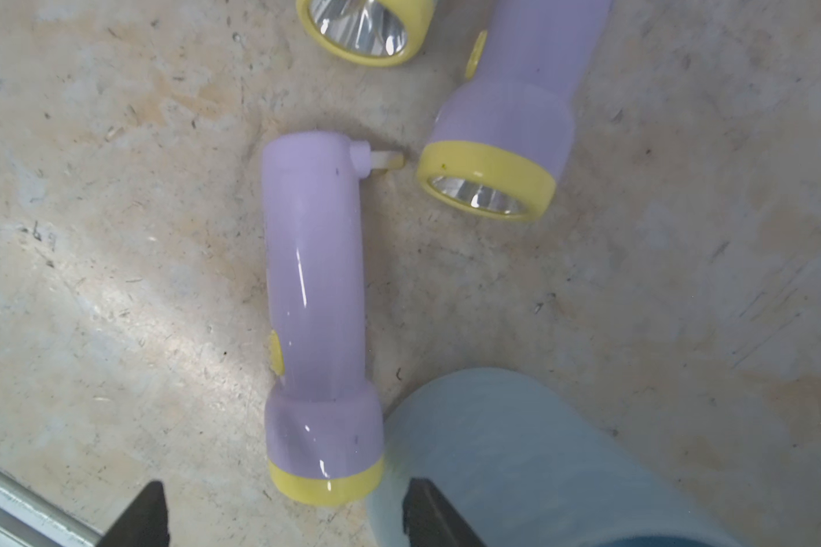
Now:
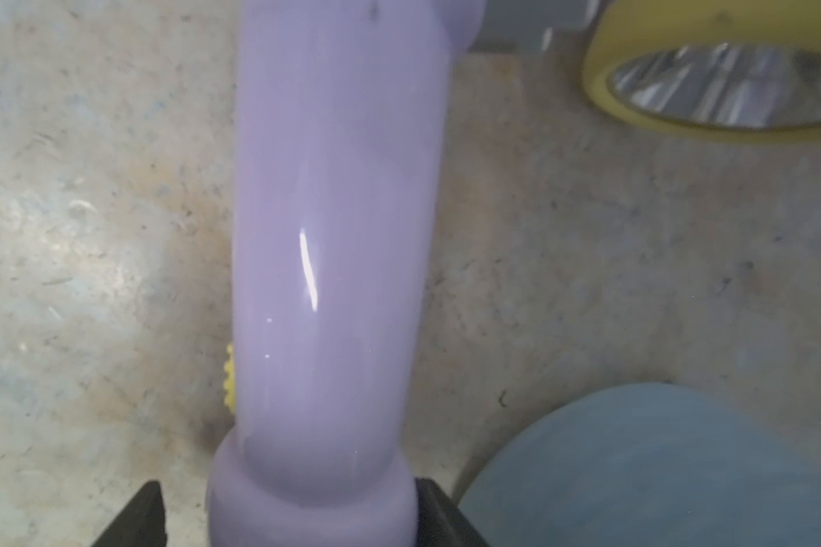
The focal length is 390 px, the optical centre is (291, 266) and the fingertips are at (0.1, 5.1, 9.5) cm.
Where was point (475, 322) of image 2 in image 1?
[376, 320]
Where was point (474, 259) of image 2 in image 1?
[373, 281]
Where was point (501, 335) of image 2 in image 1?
[393, 331]
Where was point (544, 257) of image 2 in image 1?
[416, 282]
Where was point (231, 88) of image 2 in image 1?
[236, 183]
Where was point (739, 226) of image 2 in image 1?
[541, 270]
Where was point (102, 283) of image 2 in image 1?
[158, 283]
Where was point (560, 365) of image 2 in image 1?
[434, 354]
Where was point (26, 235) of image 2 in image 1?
[121, 253]
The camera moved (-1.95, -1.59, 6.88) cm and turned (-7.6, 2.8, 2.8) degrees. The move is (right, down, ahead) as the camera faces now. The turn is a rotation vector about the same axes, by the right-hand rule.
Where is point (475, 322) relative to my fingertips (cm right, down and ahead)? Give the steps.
Same point in image 1: (376, 320)
Lens distortion: small
With the camera's turn undone = (376, 320) rotated by (7.6, -2.8, -2.8) degrees = (357, 264)
Disparity in x = 357 - 475 = -118 px
Pixels from centre = 357 - 291 = 66 px
Depth = (focal length * move right - pixels from centre * move ahead) / disparity = (390 * (-1.95) - 66 * 6.88) / (-118) = (-760.5 - 454.08) / (-118) = -1214.58 / (-118) = 10.3 cm
Right of the camera = (x - centre x) * depth / focal length = (475 - 291) * 10.3 / 390 = 4.9 cm
Down from the camera = (y - centre y) * depth / focal length = (322 - 266) * 10.3 / 390 = 1.5 cm
From the fingertips = (right, down, depth) - fingertips = (4.9, 1.5, 10.3) - (0.1, 5.1, 9.5) = (4.8, -3.6, 0.8) cm
Between the fingers? no
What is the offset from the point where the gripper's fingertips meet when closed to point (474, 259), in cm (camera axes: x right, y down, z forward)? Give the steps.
Same point in image 1: (373, 281)
Lens distortion: small
With the camera's turn undone = (373, 281) rotated by (7.6, -2.8, -2.8) degrees = (353, 226)
Disparity in x = 353 - 474 = -121 px
Pixels from centre = 353 - 291 = 62 px
Depth = (focal length * move right - pixels from centre * move ahead) / disparity = (390 * (-1.95) - 62 * 6.88) / (-121) = (-760.5 - 426.56) / (-121) = -1187.06 / (-121) = 9.8 cm
Right of the camera = (x - centre x) * depth / focal length = (474 - 291) * 9.8 / 390 = 4.6 cm
Down from the camera = (y - centre y) * depth / focal length = (259 - 266) * 9.8 / 390 = -0.2 cm
From the fingertips = (right, down, depth) - fingertips = (4.6, -0.2, 9.8) - (0.1, 5.1, 9.5) = (4.5, -5.3, 0.3) cm
Between the fingers? no
